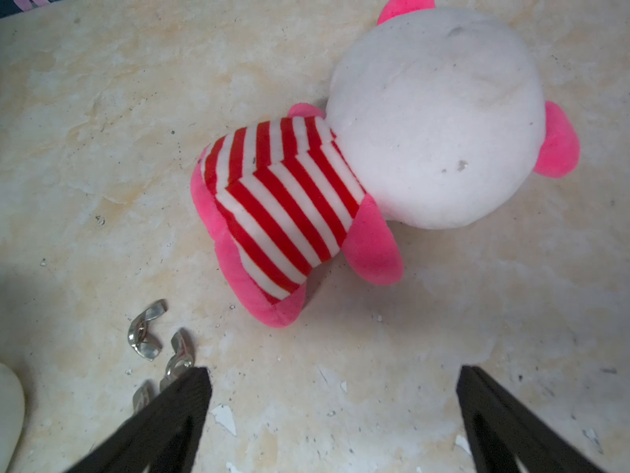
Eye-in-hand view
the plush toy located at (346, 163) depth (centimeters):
12.6
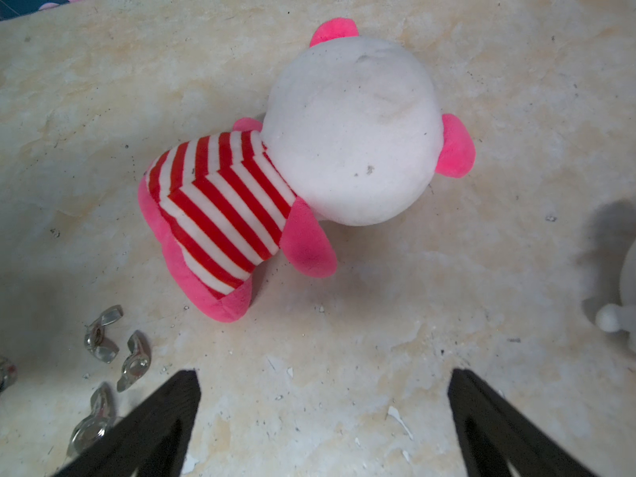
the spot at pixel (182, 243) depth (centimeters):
13.4
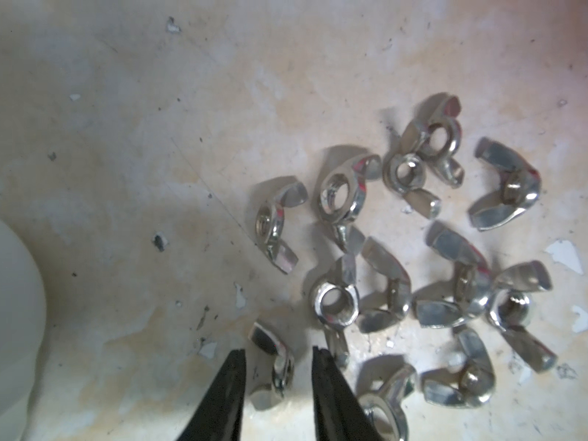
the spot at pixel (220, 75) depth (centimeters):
9.8
